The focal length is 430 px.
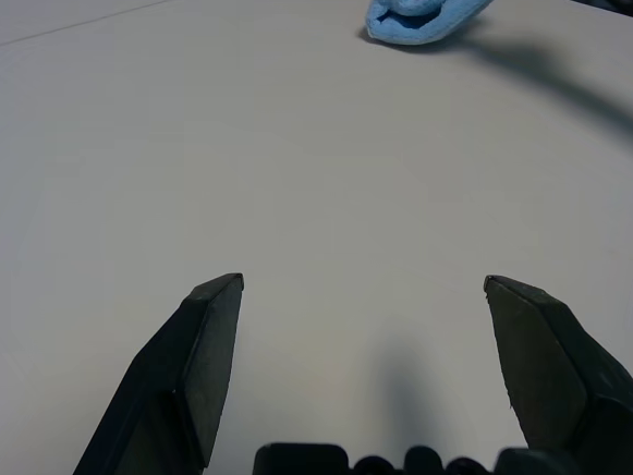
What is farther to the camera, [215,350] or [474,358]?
[474,358]

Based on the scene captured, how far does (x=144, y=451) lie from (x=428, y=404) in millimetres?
121

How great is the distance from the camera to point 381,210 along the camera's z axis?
23.6 centimetres

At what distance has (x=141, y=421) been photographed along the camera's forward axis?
0.065 metres

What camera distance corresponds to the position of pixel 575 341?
83mm

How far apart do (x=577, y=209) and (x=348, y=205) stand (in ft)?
0.459

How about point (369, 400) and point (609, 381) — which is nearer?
point (609, 381)

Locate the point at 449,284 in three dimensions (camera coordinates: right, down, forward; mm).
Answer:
(63, 23, 202)

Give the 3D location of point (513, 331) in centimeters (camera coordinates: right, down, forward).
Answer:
(4.8, 2.3, 10.2)

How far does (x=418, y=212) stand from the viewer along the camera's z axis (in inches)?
9.31

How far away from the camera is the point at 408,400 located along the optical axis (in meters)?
0.161

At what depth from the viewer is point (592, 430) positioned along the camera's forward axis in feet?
0.239

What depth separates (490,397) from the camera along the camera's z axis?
164 millimetres

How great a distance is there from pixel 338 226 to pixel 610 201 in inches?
6.98

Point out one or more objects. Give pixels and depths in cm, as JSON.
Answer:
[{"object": "towel", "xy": [426, 9], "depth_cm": 38.0}]

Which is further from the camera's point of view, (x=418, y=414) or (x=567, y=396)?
(x=418, y=414)

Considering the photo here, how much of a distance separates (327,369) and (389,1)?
0.354 m

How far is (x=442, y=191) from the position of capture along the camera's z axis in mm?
251
